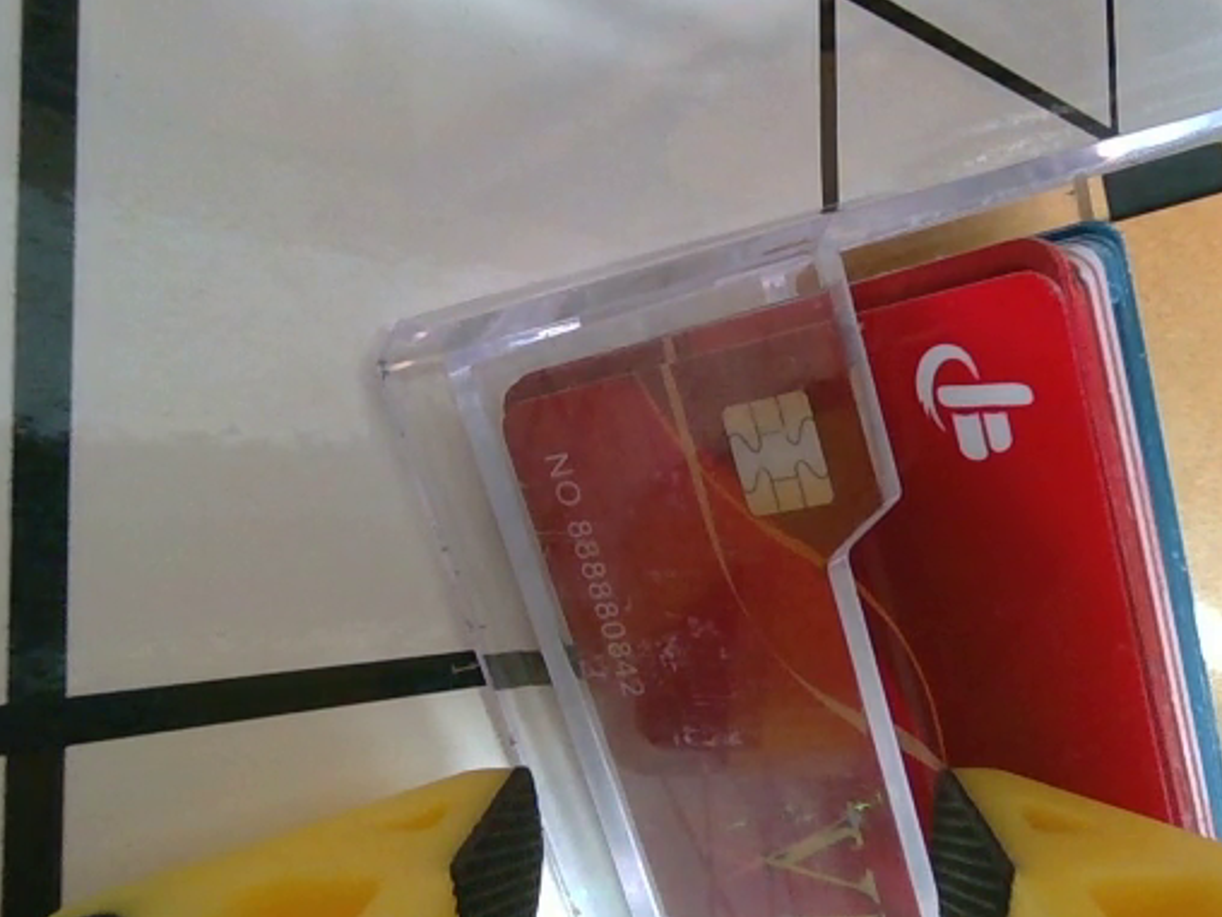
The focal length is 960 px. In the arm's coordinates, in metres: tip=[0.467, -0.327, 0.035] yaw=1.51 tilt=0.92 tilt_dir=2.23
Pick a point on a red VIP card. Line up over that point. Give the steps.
Red VIP card: at (677, 583)
Going straight down, the gripper lands at: (731, 814)
Offset right in the picture: about -0.009 m
Offset up in the picture: about 0.022 m
Picture right, in the arm's axes = (cos(yaw), sin(yaw)) = (cos(1.51), sin(1.51)) = (0.061, 0.998)
Picture up, in the arm's axes = (-sin(yaw), cos(yaw)) = (-0.998, 0.061)
Move = offset right * picture right + offset up * picture up = -0.009 * (0.061, 0.998) + 0.022 * (-0.998, 0.061) = (-0.023, -0.008) m
Target = tip + move = (0.467, -0.327) + (-0.023, -0.008) = (0.444, -0.335) m
Length of the move = sqrt((-0.023)^2 + (-0.008)^2) = 0.024 m
Lined up to begin with (within 0.02 m)? 0.024 >= 0.02, so no
